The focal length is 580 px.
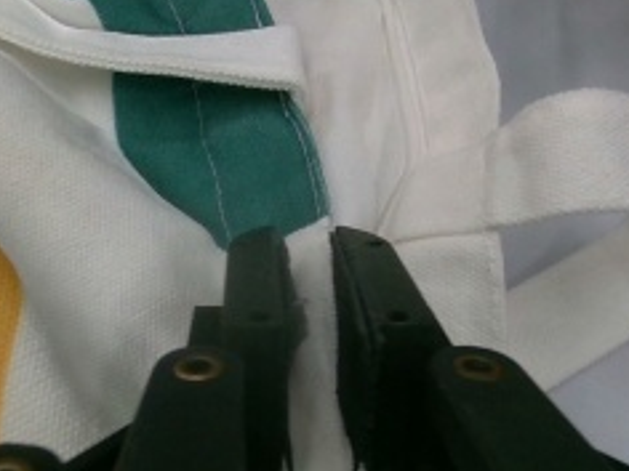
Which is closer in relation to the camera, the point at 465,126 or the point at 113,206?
the point at 113,206

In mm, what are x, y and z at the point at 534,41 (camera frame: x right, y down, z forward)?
(77, -69, 215)

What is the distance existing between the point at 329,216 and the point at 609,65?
0.500 ft

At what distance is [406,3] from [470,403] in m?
0.14

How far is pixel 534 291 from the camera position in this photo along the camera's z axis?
0.15 m

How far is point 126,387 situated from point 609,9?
0.23 metres

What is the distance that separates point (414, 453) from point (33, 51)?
0.400 ft

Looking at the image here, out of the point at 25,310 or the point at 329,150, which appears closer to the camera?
the point at 25,310

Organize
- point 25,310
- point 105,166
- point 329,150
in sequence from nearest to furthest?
point 25,310
point 105,166
point 329,150

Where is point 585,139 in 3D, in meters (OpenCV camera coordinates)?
(0.040, -0.015, 0.092)

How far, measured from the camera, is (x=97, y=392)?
0.09 metres

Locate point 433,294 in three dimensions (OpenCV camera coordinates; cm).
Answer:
(1.9, 0.9, 9.6)

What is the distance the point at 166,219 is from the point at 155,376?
0.05 meters

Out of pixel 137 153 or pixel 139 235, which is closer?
pixel 139 235

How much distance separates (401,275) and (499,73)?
13.8 cm

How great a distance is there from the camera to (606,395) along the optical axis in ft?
0.47

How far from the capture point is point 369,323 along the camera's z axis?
0.08m

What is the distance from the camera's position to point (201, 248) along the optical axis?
106mm

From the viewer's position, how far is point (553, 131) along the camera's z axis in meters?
0.09

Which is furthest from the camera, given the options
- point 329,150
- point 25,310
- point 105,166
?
point 329,150

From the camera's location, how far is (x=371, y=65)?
16.5 centimetres

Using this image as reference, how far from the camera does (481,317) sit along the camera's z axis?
3.64 inches

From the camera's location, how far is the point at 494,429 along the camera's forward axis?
0.06 metres
